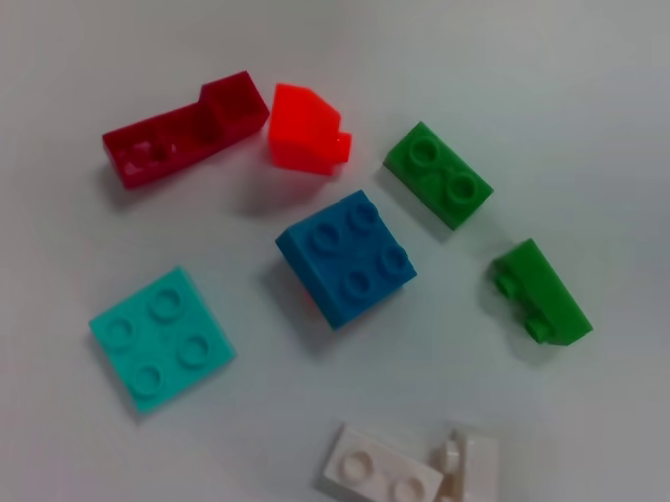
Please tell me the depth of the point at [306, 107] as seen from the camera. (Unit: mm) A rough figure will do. 174 mm
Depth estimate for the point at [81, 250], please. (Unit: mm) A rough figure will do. 197 mm
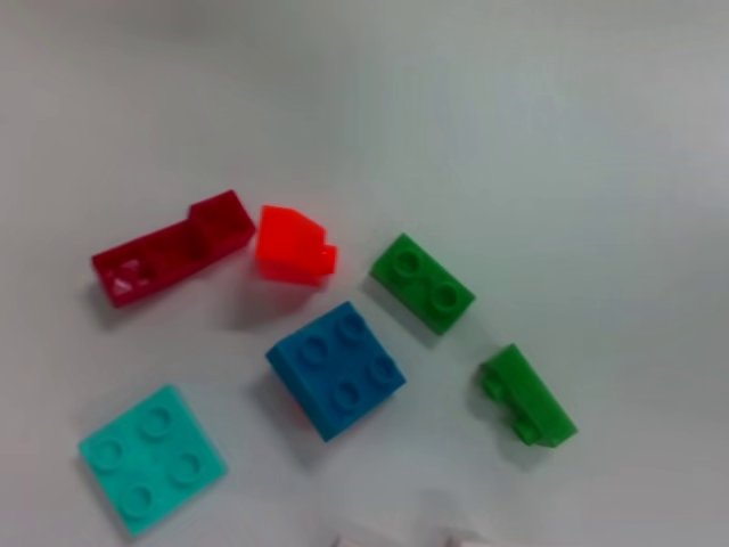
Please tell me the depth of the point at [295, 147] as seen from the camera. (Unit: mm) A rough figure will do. 233 mm
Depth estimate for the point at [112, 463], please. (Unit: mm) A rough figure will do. 199 mm
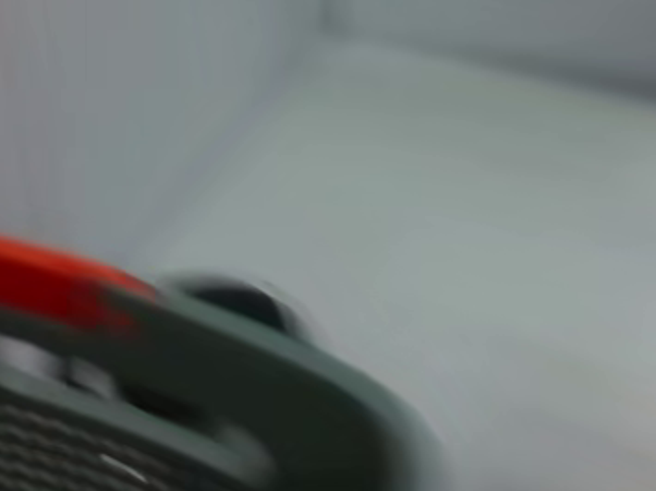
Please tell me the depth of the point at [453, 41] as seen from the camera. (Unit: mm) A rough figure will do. 883 mm
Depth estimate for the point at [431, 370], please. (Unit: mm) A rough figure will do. 623 mm
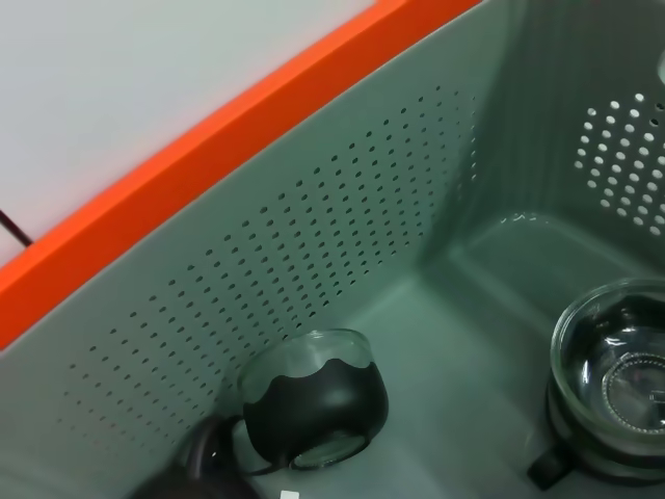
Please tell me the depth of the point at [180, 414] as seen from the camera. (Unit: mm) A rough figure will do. 331 mm
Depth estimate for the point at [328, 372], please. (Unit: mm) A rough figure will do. 305 mm
